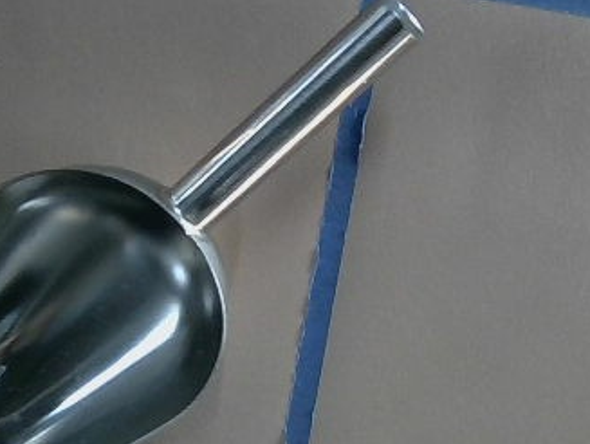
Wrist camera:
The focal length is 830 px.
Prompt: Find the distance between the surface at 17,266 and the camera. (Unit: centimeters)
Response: The camera is 27.9 cm from the surface at 17,266.

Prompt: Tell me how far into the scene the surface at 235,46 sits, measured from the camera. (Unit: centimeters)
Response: That's 30.4 cm.

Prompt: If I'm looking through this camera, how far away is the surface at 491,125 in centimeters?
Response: I'd estimate 30.9 cm.

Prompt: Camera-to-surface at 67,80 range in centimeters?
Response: Depth: 30.4 cm.

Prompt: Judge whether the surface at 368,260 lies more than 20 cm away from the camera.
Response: yes

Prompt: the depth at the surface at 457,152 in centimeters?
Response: 31.0 cm, roughly.

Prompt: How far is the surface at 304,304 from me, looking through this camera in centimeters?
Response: 31.5 cm from the camera.

